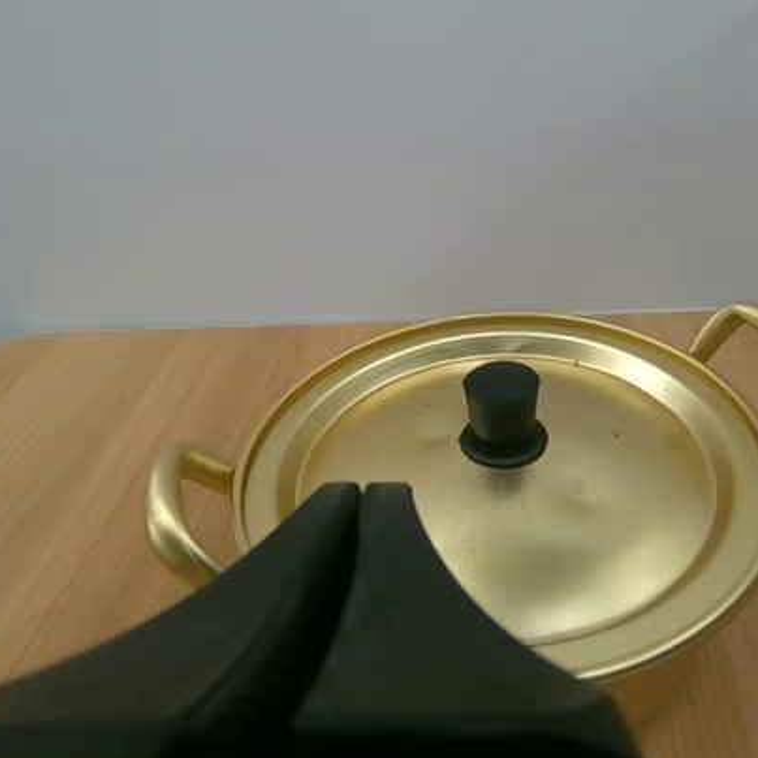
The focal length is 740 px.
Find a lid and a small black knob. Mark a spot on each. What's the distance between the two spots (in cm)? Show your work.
Lid: pixel (595, 480), depth ≈ 21.6 cm
Small black knob: pixel (503, 433), depth ≈ 21.6 cm
Offset across the image ≈ 3.1 cm
Depth offset = 21.6 − 21.6 = 0.0 cm
Total distance = √(offset across the image² + depth offset²) = √(3.1² + 0.0²) = 3.1 cm
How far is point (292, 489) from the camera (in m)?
0.238
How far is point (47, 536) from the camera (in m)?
0.315
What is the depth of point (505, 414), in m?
0.213
